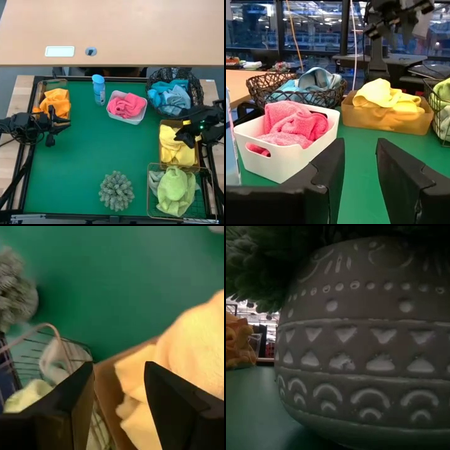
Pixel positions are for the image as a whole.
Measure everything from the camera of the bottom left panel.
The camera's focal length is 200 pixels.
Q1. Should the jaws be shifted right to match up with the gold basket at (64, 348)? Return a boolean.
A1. false

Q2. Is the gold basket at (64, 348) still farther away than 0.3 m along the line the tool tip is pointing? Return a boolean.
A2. false

